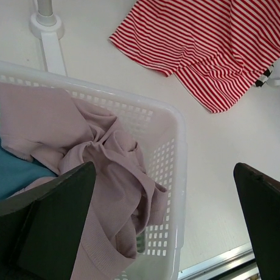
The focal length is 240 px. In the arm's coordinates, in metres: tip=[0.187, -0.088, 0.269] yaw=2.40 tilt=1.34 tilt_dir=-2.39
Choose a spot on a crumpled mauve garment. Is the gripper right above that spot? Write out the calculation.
Crumpled mauve garment: pixel (65, 127)
Spot straight below the gripper: (127, 207)
Error right in the picture ≈ -0.084 m
Error up in the picture ≈ 0.084 m
Picture right, in the arm's axes = (cos(yaw), sin(yaw)) = (cos(2.40), sin(2.40)) = (-0.737, 0.675)
Picture up, in the arm's axes = (-sin(yaw), cos(yaw)) = (-0.675, -0.737)
Move = error right × picture right + error up × picture up = -0.084 × (-0.737, 0.675) + 0.084 × (-0.675, -0.737) = (0.005, -0.119) m
Goal = tip + move = (0.187, -0.088) + (0.005, -0.119) = (0.192, -0.207) m
Length of the move = √(0.005² + (-0.119)²) = 0.119 m
Lined up (within 0.02 m)? 0.119 ≥ 0.02, so no
